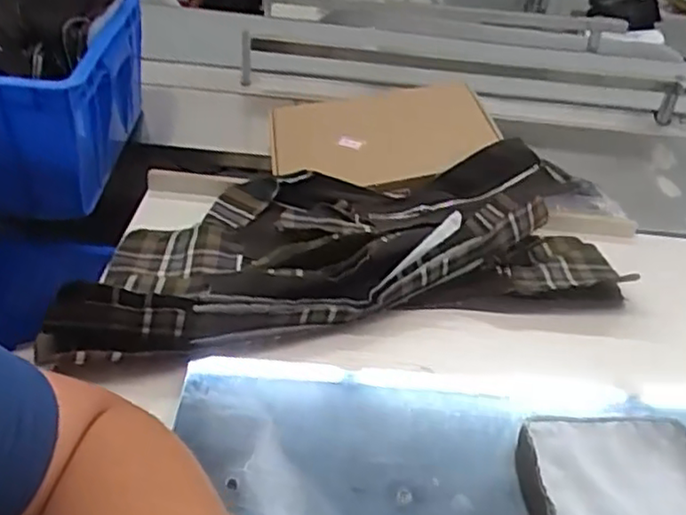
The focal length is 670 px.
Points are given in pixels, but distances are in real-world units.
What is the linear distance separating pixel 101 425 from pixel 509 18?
1.473m

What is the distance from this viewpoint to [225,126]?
3.730 ft

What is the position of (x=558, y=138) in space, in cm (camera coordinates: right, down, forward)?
(40.1, -22.2, 125.0)

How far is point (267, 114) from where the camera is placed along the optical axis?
1131 mm

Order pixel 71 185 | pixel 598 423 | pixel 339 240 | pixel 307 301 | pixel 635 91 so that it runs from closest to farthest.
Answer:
1. pixel 598 423
2. pixel 307 301
3. pixel 339 240
4. pixel 71 185
5. pixel 635 91

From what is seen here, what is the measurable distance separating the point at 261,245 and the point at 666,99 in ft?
2.943

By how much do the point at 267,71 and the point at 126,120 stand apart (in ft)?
0.943

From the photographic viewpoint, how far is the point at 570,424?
536mm

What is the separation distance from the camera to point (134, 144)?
109.9 centimetres

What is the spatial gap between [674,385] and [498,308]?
18.1 centimetres

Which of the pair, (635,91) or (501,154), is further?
(635,91)

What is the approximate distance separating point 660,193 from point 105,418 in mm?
1031

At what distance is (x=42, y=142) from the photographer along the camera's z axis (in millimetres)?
800

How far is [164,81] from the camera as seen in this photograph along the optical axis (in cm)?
117.6

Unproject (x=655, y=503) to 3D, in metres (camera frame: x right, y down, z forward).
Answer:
(0.219, 0.173, 0.472)

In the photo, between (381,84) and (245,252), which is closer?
(245,252)

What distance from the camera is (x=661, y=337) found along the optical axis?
0.684 meters

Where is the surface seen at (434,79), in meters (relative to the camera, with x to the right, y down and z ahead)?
(0.157, -0.304, 1.146)

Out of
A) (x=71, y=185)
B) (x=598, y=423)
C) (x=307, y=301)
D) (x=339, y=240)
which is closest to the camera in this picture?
(x=598, y=423)

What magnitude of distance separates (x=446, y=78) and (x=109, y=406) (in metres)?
0.911

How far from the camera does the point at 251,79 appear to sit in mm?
1193

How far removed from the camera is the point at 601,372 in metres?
0.655
